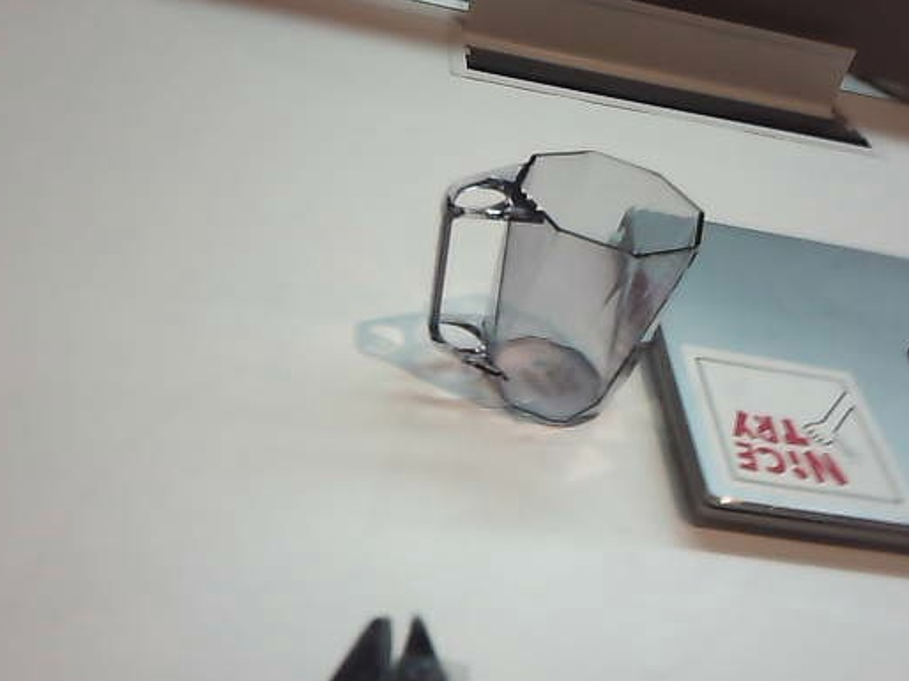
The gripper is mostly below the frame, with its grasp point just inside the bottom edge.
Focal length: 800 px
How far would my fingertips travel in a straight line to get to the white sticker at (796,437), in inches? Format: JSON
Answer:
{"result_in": 12.2}
